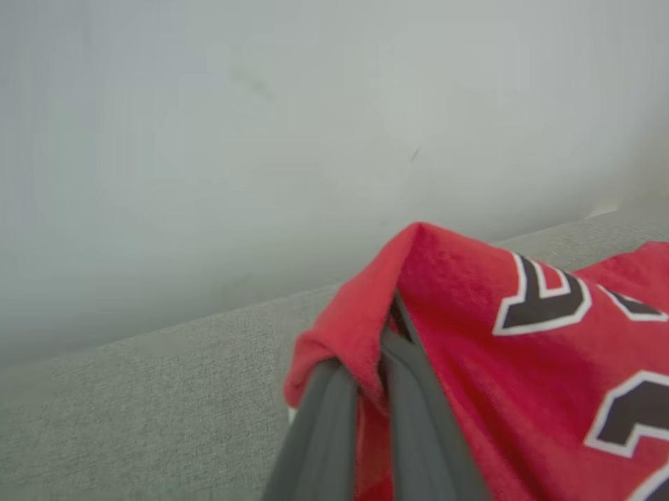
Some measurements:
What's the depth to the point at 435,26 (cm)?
25.5 centimeters.

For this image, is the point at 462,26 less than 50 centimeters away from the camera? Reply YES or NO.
YES.

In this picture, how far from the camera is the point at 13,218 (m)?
0.278 meters.

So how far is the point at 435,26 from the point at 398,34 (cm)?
3.1 centimeters.

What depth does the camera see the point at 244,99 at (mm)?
259 millimeters.

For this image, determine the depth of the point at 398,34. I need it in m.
0.253 meters.

